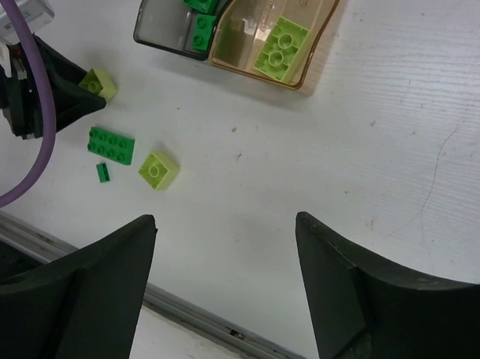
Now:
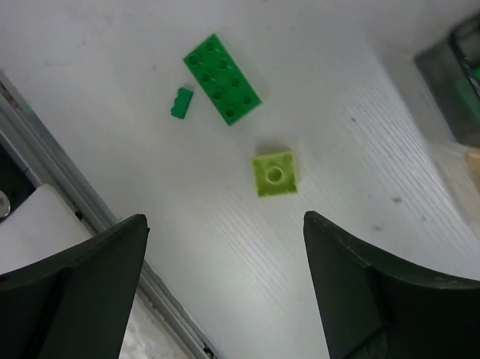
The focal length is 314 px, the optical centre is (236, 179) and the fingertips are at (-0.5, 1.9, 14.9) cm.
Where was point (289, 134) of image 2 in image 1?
[156, 143]
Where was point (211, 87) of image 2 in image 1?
[105, 152]
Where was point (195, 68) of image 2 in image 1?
[93, 149]
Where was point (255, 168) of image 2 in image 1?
[142, 175]
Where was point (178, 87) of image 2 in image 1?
[95, 165]
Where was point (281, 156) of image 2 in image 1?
[149, 157]
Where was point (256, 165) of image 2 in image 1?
[142, 173]
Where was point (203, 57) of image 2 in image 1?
[92, 141]
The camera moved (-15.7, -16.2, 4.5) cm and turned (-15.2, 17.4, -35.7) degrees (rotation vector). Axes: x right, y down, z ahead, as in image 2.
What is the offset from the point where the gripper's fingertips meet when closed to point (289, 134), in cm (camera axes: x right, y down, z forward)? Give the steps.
In image 1: (156, 143)
Lens distortion: small
Corrected for the turn = (156, 143) rotated by (15.2, -17.4, 35.7) degrees = (111, -35)
Parallax in x = 111 − 289 = -178 px
Pixels from centre = 111 − 236 = -125 px
Depth = (focal length × move right − pixels from centre × move ahead) / parallax = (314 × (-15.7) − (-125) × 4.5) / (-178) = (-4929.8 − (-562.5)) / (-178) = -4367.3 / (-178) = 24.5 cm
Right of the camera = (x − centre x) × depth / focal length = (289 − 236) × 24.5 / 314 = 4.1 cm
Down from the camera = (y − centre y) × depth / focal length = (134 − 179) × 24.5 / 314 = -3.5 cm
Offset = (right, down, depth) − fingertips = (4.1, -3.5, 24.5) − (-0.5, 1.9, 14.9) = (4.6, -5.4, 9.6) cm
Between the fingers? no
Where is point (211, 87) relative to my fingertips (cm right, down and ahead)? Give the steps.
In image 1: (105, 152)
Lens distortion: small
Corrected for the turn = (105, 152) rotated by (15.2, -17.4, 35.7) degrees = (43, -77)
Parallax in x = 43 − 211 = -168 px
Pixels from centre = 43 − 236 = -193 px
Depth = (focal length × move right − pixels from centre × move ahead) / parallax = (314 × (-15.7) − (-193) × 4.5) / (-168) = (-4929.8 − (-868.5)) / (-168) = -4061.3 / (-168) = 24.2 cm
Right of the camera = (x − centre x) × depth / focal length = (211 − 236) × 24.2 / 314 = -1.9 cm
Down from the camera = (y − centre y) × depth / focal length = (87 − 179) × 24.2 / 314 = -7.1 cm
Offset = (right, down, depth) − fingertips = (-1.9, -7.1, 24.2) − (-0.5, 1.9, 14.9) = (-1.4, -9.0, 9.3) cm
Between the fingers? no
